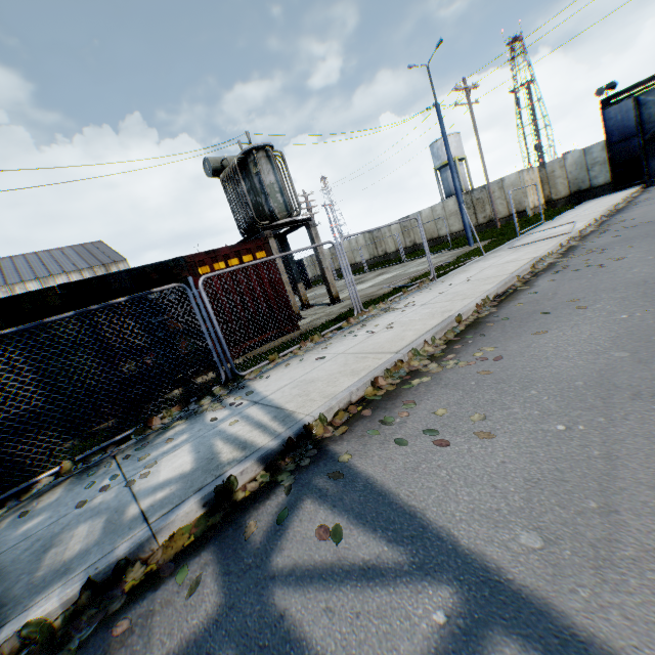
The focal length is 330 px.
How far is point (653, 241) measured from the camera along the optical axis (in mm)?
7398

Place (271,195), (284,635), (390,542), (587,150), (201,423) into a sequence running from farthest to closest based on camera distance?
(587,150) → (271,195) → (201,423) → (390,542) → (284,635)

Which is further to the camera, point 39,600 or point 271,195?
point 271,195

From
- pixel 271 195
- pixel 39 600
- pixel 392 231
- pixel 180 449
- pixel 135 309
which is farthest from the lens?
pixel 392 231

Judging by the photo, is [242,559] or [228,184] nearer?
[242,559]

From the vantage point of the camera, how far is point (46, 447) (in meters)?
6.61

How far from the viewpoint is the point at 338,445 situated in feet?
11.5

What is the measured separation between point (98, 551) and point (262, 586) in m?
1.63

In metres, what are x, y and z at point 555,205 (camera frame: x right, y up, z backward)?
(17.82, 9.57, -25.62)

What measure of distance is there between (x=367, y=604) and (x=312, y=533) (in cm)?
70

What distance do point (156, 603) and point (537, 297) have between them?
22.8 feet

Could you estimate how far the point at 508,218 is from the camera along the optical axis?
83.2 feet

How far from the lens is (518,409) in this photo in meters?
3.07

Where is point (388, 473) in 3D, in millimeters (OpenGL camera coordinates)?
(523, -1253, -2814)

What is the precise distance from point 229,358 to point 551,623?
221 inches

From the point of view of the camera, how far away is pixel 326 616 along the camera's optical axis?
1.83 meters

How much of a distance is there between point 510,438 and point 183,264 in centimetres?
795

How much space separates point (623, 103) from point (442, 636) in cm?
3140

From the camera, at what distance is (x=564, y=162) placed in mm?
24328

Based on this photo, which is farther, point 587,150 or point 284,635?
point 587,150

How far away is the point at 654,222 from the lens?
9336 millimetres

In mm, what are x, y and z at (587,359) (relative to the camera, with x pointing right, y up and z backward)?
(2793, -346, -3512)

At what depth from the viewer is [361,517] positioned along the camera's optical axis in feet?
8.01
